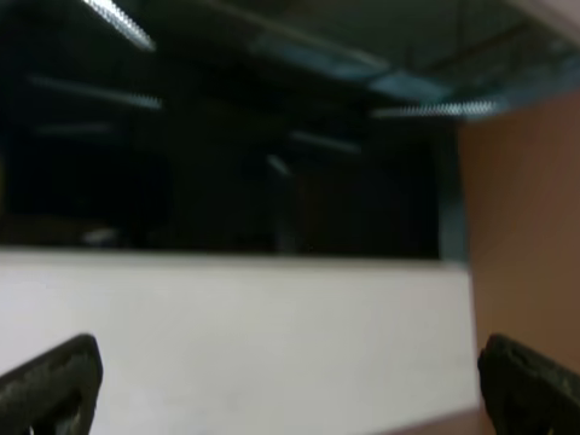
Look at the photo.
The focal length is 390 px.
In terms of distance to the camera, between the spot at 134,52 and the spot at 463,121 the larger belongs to the spot at 463,121.
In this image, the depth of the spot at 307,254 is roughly 809 mm.
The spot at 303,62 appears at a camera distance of 797 mm.
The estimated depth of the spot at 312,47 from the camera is 763 mm.
